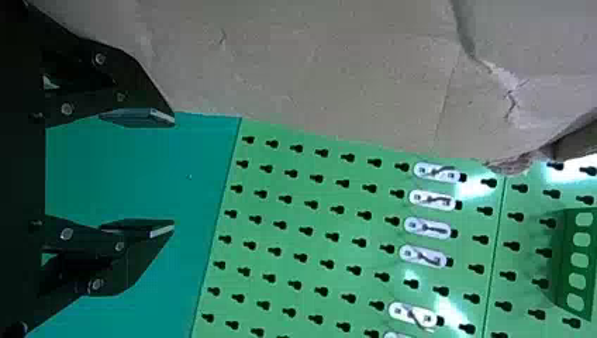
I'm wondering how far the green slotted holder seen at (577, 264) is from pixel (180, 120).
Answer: 750 mm
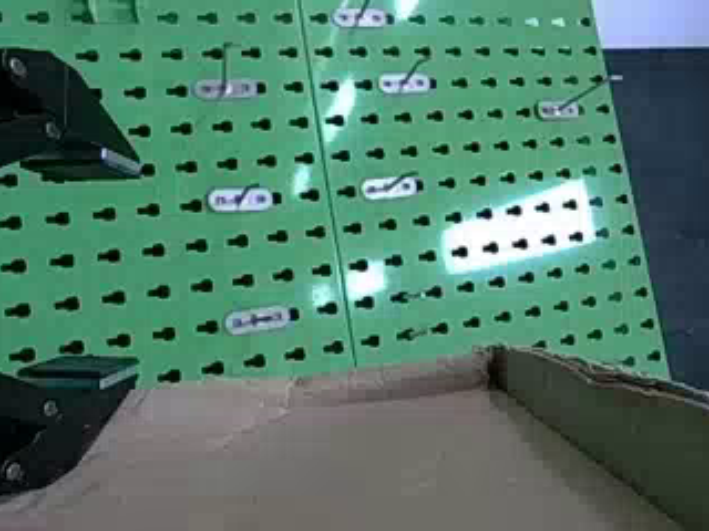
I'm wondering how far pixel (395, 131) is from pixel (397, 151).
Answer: 28 mm
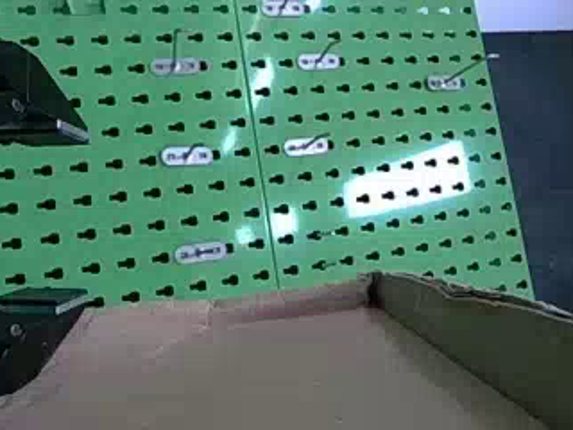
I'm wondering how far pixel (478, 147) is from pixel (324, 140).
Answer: 308 mm
